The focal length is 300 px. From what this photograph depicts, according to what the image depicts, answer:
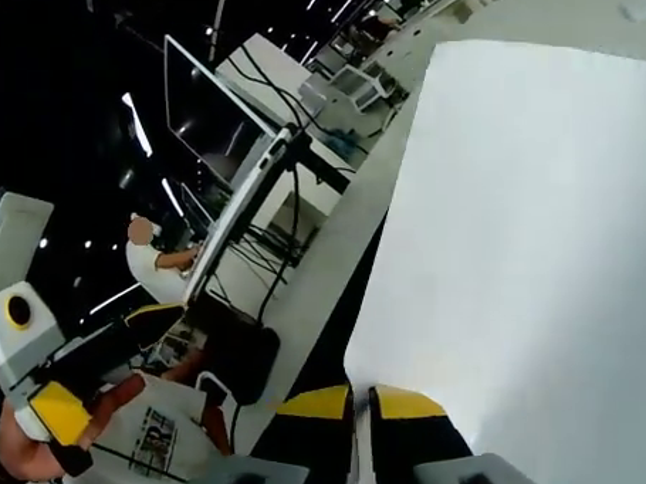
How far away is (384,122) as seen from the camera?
3057 millimetres

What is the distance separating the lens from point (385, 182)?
0.357 metres

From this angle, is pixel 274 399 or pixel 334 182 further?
pixel 334 182

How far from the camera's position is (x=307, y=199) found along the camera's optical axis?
6.445ft

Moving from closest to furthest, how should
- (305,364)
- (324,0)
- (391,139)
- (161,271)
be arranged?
(305,364) < (391,139) < (161,271) < (324,0)

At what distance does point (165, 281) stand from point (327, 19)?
497.9cm

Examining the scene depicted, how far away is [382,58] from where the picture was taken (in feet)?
7.922

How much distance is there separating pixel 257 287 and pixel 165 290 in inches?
30.37

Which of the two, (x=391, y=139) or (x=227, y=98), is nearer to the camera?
(x=227, y=98)

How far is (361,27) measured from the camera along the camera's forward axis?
3827 mm

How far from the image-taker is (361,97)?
2.925 metres

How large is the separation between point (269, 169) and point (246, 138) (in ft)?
0.284

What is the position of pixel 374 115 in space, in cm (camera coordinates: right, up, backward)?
(53.0, 139.2, -305.2)

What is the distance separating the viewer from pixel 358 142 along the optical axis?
3.588 m

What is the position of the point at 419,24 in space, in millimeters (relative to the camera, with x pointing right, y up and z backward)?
(726, 1812, -1903)

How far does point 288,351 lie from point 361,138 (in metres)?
3.578

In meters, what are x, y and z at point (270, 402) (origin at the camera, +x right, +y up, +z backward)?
(-0.056, -0.157, -0.264)

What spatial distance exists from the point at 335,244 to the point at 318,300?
0.270 feet

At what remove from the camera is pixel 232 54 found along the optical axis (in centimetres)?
379.7

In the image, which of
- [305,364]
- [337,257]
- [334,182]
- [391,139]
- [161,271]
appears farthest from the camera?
[161,271]

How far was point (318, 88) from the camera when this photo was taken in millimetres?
3311

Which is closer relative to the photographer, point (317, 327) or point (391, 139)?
point (317, 327)

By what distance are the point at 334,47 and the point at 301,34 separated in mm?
658
